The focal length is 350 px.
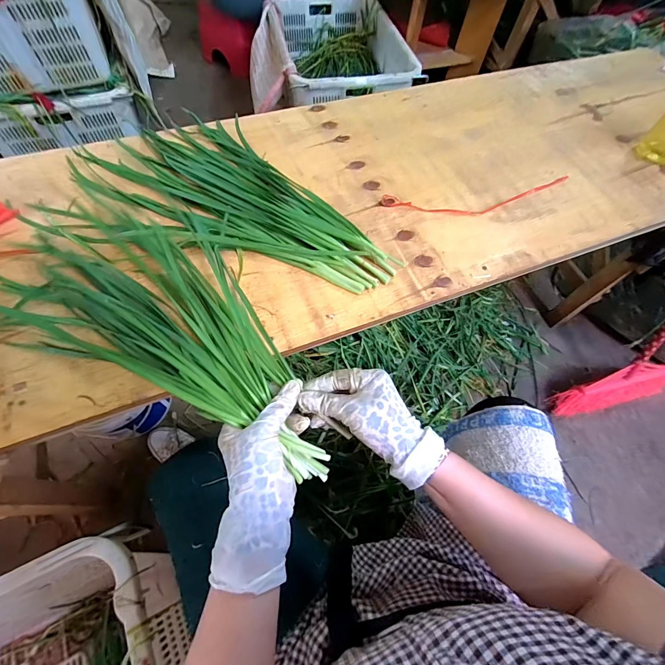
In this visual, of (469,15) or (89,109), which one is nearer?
(89,109)

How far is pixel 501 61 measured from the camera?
1.65 m

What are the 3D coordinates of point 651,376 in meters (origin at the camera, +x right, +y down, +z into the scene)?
(0.962, 0.133, 1.043)

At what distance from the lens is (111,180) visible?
1.678 feet

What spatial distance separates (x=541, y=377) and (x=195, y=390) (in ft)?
3.69

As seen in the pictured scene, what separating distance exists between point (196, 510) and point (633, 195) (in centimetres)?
81.8

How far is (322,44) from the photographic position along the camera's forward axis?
67.33 inches

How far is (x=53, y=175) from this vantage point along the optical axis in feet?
1.71

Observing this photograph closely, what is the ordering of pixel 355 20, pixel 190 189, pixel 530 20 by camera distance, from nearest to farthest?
pixel 190 189
pixel 530 20
pixel 355 20

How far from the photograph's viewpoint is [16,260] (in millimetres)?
437

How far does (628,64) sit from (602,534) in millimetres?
1147

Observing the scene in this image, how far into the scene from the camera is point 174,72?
191.8 centimetres

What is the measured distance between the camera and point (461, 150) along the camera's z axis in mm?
605

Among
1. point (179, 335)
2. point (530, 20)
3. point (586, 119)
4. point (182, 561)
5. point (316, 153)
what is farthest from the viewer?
point (530, 20)

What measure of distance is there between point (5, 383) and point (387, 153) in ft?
2.00

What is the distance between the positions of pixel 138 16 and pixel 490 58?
6.445ft

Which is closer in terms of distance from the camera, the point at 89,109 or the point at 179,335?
the point at 179,335

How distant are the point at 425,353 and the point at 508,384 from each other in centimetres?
27.7

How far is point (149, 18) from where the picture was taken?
2.01 metres

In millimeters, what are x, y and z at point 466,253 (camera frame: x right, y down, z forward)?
(191, -113, 493)

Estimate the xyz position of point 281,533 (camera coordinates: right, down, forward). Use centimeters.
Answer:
(-4.3, 17.2, 29.4)

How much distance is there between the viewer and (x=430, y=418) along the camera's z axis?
3.247 ft

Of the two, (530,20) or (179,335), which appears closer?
(179,335)
